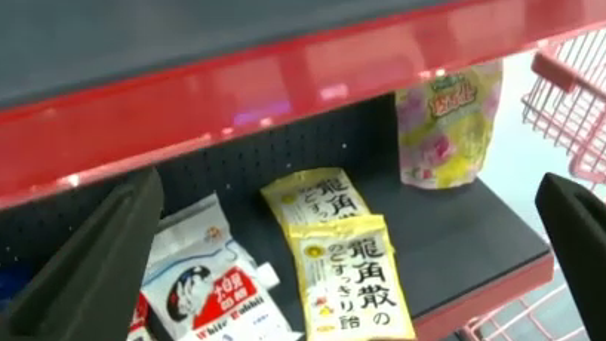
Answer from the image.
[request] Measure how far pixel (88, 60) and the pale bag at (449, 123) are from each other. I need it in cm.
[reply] About 55.0 cm, straight-line.
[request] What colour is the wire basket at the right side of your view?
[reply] Pink
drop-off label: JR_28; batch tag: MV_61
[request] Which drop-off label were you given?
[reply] JR_28
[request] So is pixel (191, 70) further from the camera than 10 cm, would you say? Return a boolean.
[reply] true
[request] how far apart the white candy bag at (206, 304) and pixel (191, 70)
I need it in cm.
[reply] I'd say 37.1 cm.
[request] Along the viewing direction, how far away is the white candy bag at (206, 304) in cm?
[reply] It's roughly 54.6 cm from the lens.
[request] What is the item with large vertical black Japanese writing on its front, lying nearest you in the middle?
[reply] It is a packet of Japanese throat sweets.
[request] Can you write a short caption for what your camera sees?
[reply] Several packets of Japanese sweets sit on a dark store shelf between the gripper's black fingers.
